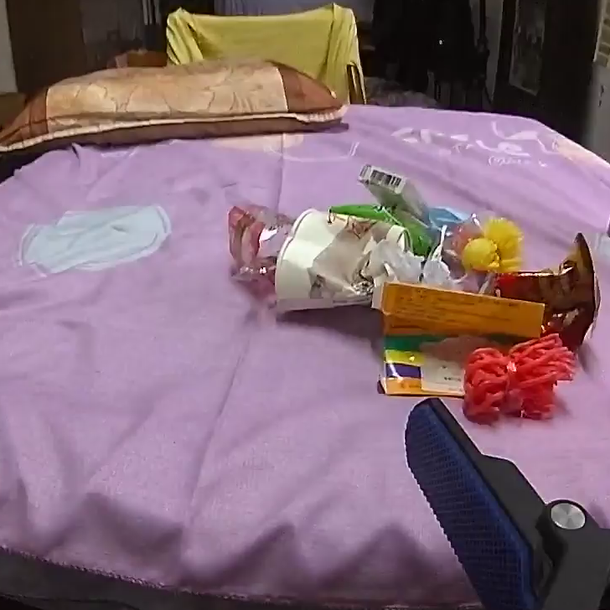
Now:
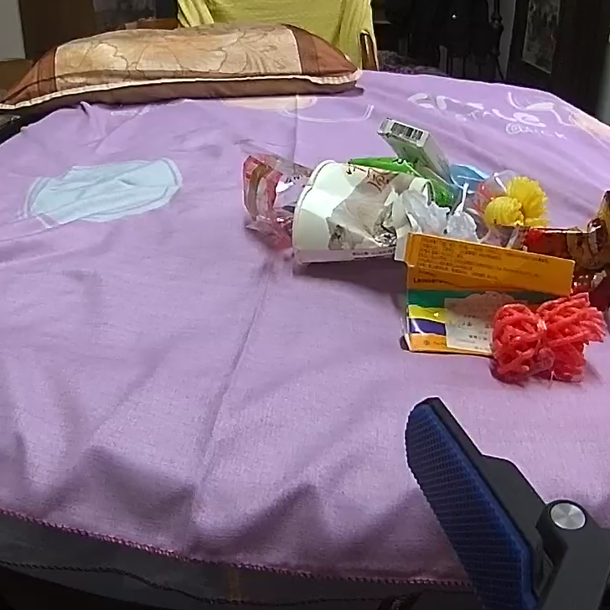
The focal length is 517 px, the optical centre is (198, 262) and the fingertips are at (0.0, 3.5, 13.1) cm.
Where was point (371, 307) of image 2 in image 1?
[350, 352]
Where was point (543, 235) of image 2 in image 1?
[516, 278]
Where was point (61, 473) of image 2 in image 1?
[60, 515]
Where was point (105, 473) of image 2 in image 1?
[101, 515]
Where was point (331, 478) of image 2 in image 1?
[308, 517]
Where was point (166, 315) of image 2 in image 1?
[155, 363]
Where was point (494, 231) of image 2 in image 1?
[469, 276]
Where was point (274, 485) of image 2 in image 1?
[256, 524]
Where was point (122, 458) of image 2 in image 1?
[116, 501]
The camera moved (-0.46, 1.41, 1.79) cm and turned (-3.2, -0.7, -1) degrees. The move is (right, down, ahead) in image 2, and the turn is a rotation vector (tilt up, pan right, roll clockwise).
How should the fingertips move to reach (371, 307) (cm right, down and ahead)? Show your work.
Match in image 1: (350, 352)
Lens distortion: too large to triangulate
Depth by eye ≈ 29.8 cm
Right of the camera ≈ 10.4 cm
Down from the camera ≈ 2.7 cm
Offset = (right, down, depth) - fingertips = (10.4, 2.7, 29.8) - (0.0, 3.5, 13.1) = (10.4, -0.8, 16.7) cm
Would the fingertips close on that exact spot? no
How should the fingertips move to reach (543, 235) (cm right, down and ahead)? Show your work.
Match in image 1: (516, 278)
Lens distortion: too large to triangulate
Depth by eye ≈ 26.0 cm
Right of the camera ≈ 20.7 cm
Down from the camera ≈ -1.6 cm
Offset = (right, down, depth) - fingertips = (20.7, -1.6, 26.0) - (0.0, 3.5, 13.1) = (20.7, -5.1, 12.9) cm
Would the fingertips close on that exact spot? no
